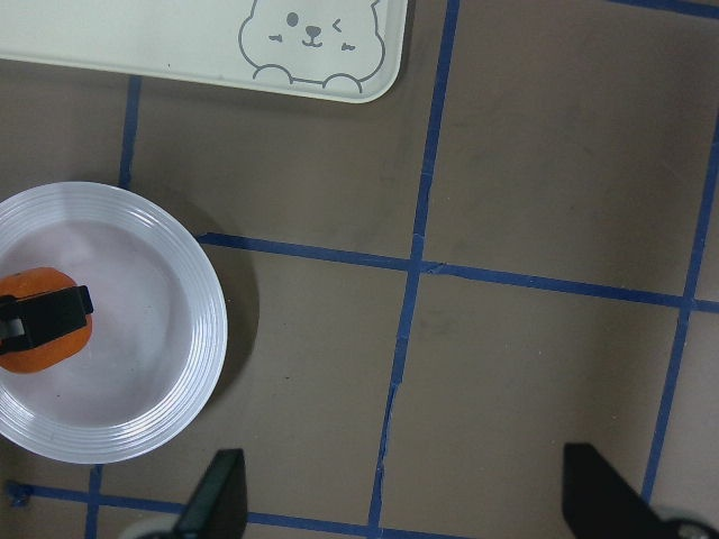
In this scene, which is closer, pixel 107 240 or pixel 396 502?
pixel 107 240

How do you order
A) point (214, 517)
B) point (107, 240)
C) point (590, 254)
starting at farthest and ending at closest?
point (590, 254) → point (107, 240) → point (214, 517)

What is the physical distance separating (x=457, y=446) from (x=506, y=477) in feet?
0.174

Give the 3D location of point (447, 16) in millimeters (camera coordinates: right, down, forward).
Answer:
(65, -201, 417)

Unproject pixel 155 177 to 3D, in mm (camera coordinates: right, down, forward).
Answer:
(-172, -72, 425)

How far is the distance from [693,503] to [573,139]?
34.7cm

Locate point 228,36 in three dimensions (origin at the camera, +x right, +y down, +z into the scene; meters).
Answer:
(-0.109, -0.182, 0.412)

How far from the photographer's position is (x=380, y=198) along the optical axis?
0.431m

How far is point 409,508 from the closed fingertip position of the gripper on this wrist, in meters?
0.340

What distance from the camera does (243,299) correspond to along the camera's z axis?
437mm

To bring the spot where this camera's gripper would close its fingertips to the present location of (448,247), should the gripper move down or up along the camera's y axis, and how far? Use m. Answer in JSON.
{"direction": "up", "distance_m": 0.076}

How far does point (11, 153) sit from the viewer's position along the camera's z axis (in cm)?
41.9

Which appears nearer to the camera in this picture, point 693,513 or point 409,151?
point 409,151

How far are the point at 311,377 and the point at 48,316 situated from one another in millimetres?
207

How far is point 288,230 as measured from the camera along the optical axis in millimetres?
432

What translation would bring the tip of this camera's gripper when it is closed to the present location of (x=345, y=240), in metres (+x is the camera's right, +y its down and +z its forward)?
(-0.028, -0.081, 0.275)

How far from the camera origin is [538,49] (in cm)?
42.2

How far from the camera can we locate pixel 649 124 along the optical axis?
1.414ft

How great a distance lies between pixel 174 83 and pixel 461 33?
0.234 m

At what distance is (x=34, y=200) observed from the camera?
392 mm

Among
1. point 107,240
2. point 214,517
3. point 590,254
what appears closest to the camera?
point 214,517

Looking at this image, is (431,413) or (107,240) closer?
(107,240)

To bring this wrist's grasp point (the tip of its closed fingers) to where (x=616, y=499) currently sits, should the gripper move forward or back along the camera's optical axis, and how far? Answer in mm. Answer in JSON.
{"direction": "back", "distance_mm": 43}

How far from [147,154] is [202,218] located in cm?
6.7

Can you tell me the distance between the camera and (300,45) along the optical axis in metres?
0.414

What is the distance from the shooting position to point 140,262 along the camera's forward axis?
16.39 inches

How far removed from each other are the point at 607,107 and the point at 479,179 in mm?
121
